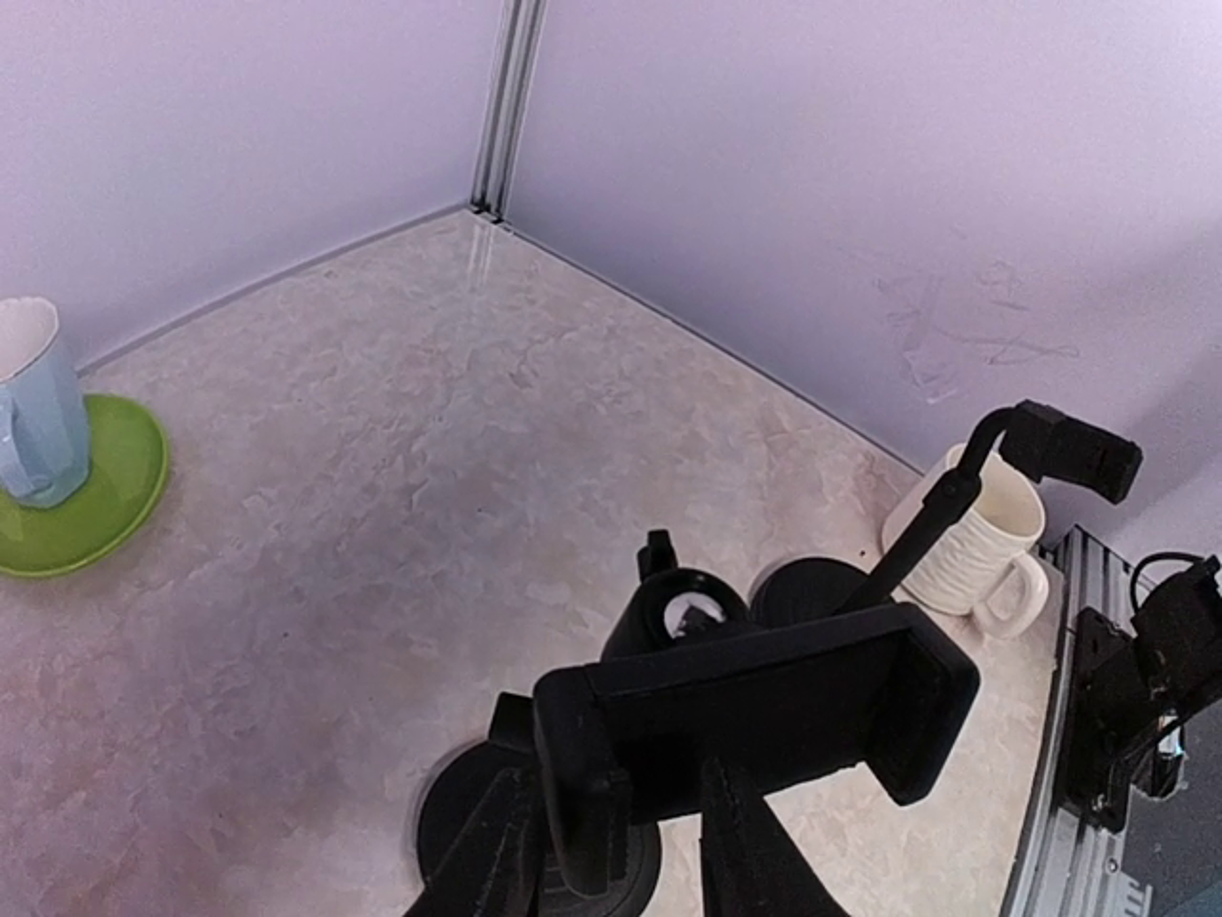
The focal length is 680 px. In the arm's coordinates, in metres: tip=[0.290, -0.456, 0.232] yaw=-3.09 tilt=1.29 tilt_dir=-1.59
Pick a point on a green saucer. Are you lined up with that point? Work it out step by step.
Green saucer: at (69, 535)
Spot straight below the gripper: (621, 793)
Gap right in the image: about -0.281 m
Gap up in the image: about 0.163 m
Image right, in the arm's axes = (cos(yaw), sin(yaw)) = (cos(-3.09), sin(-3.09)) = (-0.999, -0.052)
Image up, in the arm's axes = (-sin(yaw), cos(yaw)) = (0.052, -0.999)
Move = gap right * image right + gap up * image up = -0.281 * (-0.999, -0.052) + 0.163 * (0.052, -0.999) = (0.289, -0.148) m
New position = tip + move = (0.290, -0.456) + (0.289, -0.148) = (0.579, -0.604) m
Distance to move = sqrt(0.289^2 + (-0.148)^2) = 0.325 m
Lined up (within 0.02 m)? 0.325 >= 0.02, so no
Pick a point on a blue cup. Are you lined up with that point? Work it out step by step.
Blue cup: at (44, 421)
Spot straight below the gripper: (621, 793)
Gap right in the image: about -0.283 m
Gap up in the image: about 0.183 m
Image right, in the arm's axes = (cos(yaw), sin(yaw)) = (cos(-3.09), sin(-3.09)) = (-0.999, -0.052)
Image up, in the arm's axes = (-sin(yaw), cos(yaw)) = (0.052, -0.999)
Move = gap right * image right + gap up * image up = -0.283 * (-0.999, -0.052) + 0.183 * (0.052, -0.999) = (0.292, -0.168) m
New position = tip + move = (0.290, -0.456) + (0.292, -0.168) = (0.582, -0.624) m
Distance to move = sqrt(0.292^2 + (-0.168)^2) = 0.337 m
Lined up (within 0.02 m)? 0.337 >= 0.02, so no
